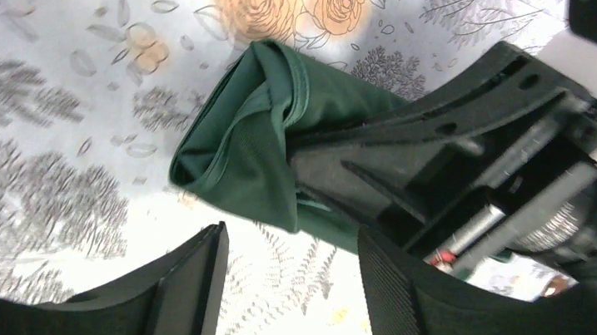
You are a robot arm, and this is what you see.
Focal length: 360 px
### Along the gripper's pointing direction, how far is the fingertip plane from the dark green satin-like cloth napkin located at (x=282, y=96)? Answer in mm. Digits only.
34

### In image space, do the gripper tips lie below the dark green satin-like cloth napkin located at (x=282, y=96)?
yes

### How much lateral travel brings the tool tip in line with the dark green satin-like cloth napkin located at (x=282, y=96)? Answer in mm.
left: 3

